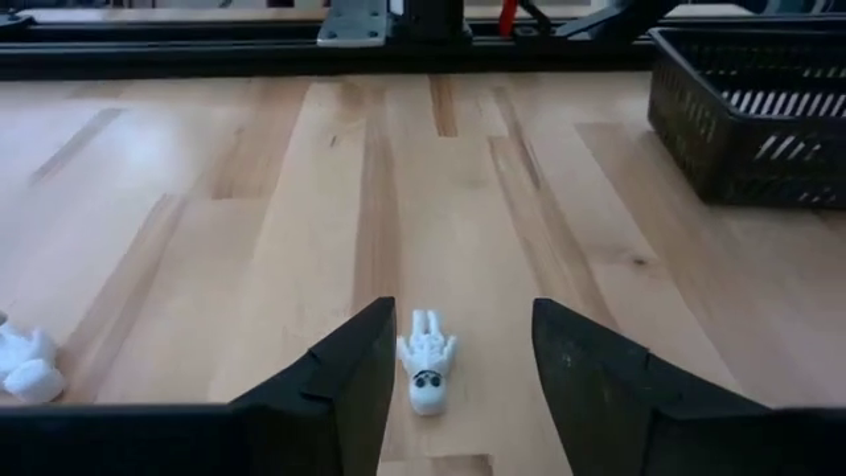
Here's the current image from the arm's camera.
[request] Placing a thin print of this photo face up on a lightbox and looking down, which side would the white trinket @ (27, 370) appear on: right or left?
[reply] Left.
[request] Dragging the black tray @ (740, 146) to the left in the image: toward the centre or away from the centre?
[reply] Toward the centre.
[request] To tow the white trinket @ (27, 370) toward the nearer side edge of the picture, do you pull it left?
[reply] Yes.
